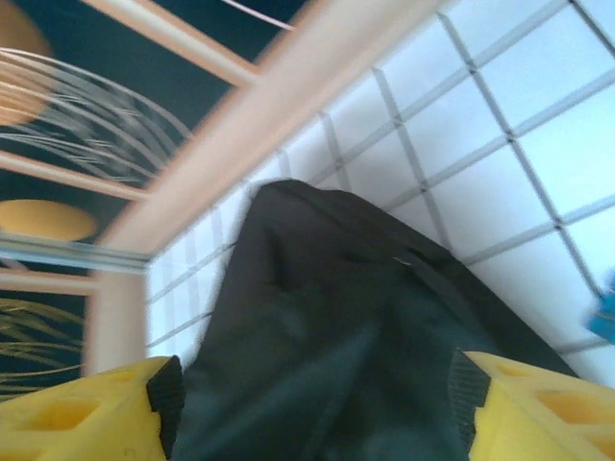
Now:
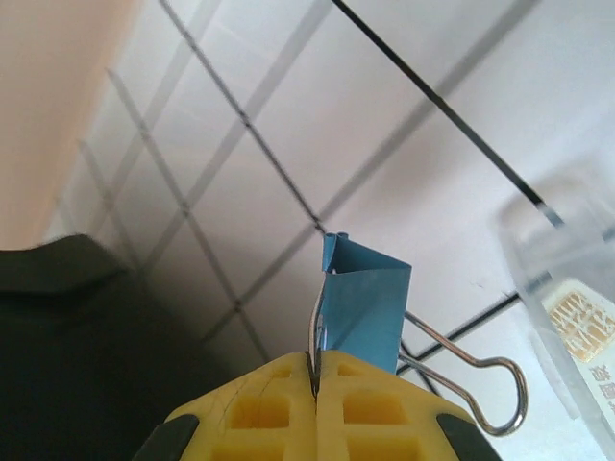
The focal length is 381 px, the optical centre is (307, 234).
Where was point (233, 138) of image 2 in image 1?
[493, 147]
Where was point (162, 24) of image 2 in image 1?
[445, 48]
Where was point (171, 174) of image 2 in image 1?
[417, 158]
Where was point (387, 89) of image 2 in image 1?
out of view
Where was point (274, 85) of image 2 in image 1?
[548, 119]
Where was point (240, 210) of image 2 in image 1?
[483, 200]
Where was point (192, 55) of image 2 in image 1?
[470, 75]
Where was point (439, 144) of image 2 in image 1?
out of view
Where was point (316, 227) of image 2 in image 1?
[556, 226]
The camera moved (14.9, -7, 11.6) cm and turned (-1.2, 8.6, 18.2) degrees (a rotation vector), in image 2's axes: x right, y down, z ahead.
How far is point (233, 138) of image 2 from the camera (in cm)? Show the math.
Same point in image 1: (493, 147)
Lens distortion: small
Corrected for the turn = (493, 147) rotated by (1.2, -8.6, -18.2) degrees = (393, 101)
Shift in x = 393 - 233 = 160 px
Pixels from centre = 393 - 307 = 86 px
Depth = (focal length * move right - pixels from centre * move ahead) / shift = (381 * 14.9 - 86 * 11.6) / 160 = (5676.9 - 997.6) / 160 = 4679.3 / 160 = 29.2 cm
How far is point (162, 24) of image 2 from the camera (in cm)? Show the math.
Same point in image 1: (445, 48)
Lens distortion: small
Corrected for the turn = (445, 48) rotated by (1.2, -8.6, -18.2) degrees = (321, 19)
Shift in x = 321 - 162 = 159 px
Pixels from centre = 321 - 307 = 14 px
Depth = (focal length * move right - pixels from centre * move ahead) / shift = (381 * 14.9 - 14 * 11.6) / 159 = (5676.9 - 162.4) / 159 = 5514.5 / 159 = 34.7 cm
